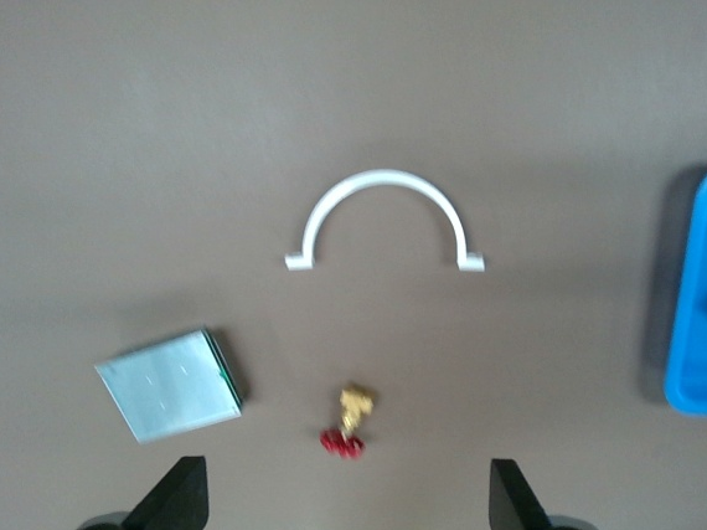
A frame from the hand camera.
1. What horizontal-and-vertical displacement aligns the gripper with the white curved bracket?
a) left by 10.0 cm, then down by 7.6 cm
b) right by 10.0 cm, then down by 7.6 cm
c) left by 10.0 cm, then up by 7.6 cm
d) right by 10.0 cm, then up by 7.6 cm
d
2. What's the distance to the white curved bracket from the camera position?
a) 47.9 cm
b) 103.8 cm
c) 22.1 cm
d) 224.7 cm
a
